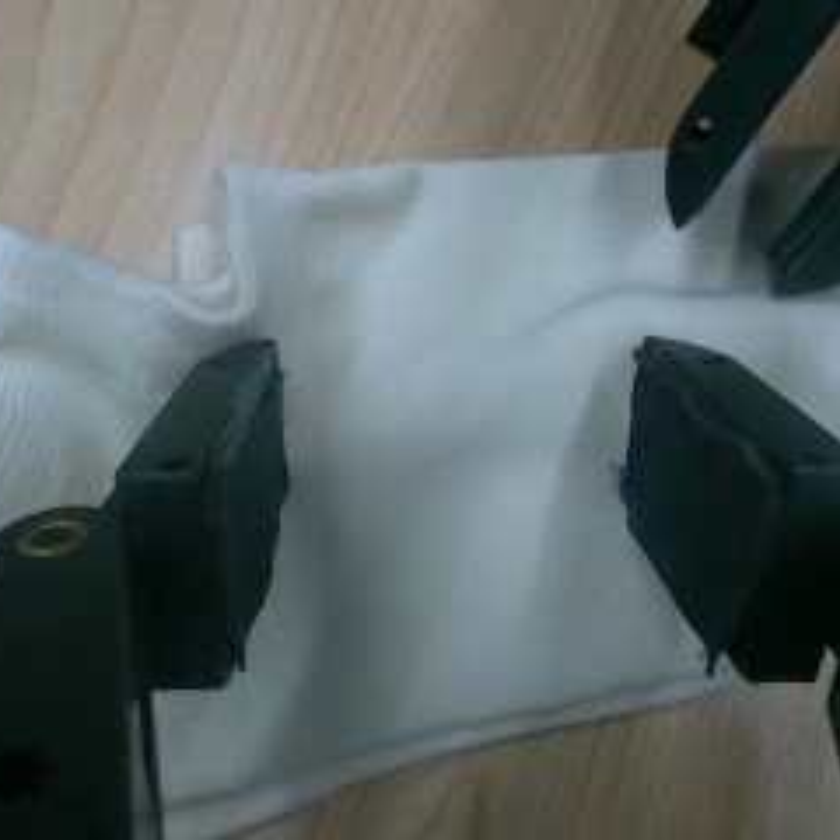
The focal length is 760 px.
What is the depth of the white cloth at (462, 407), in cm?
10.5
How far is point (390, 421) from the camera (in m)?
0.099
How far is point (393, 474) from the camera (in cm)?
9.8
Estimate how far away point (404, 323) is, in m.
0.105
